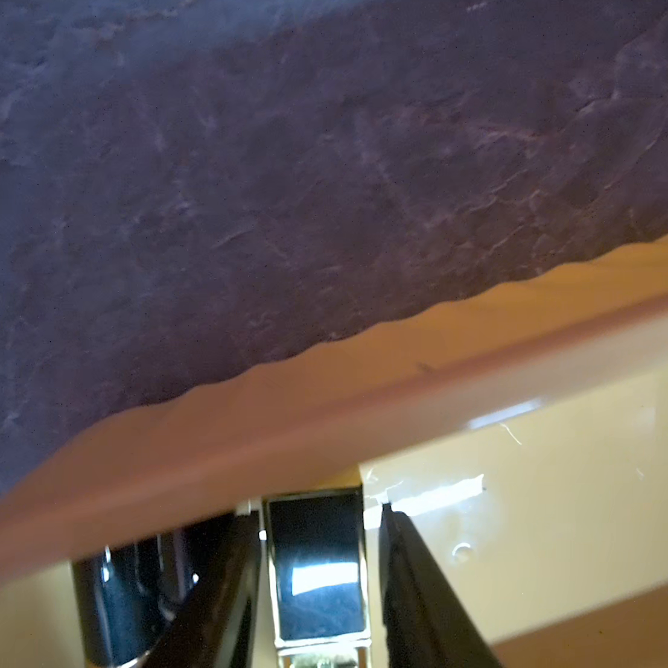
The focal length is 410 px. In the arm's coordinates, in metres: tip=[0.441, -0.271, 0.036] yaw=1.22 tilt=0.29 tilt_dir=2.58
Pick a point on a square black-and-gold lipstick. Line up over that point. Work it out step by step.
Square black-and-gold lipstick: at (316, 565)
Spot straight below the gripper: (320, 533)
Error right in the image ≈ -0.001 m
Error up in the image ≈ -0.003 m
Image right, in the arm's axes = (cos(yaw), sin(yaw)) = (cos(1.22), sin(1.22)) = (0.344, 0.939)
Image up, in the arm's axes = (-sin(yaw), cos(yaw)) = (-0.939, 0.344)
Move = error right × image right + error up × image up = -0.001 × (0.344, 0.939) + (-0.003) × (-0.939, 0.344) = (0.002, -0.002) m
Goal = tip + move = (0.441, -0.271) + (0.002, -0.002) = (0.443, -0.273) m
Distance to move = √(0.002² + (-0.002)²) = 0.003 m
Lined up before the move (within 0.02 m)? 0.003 < 0.02, so yes
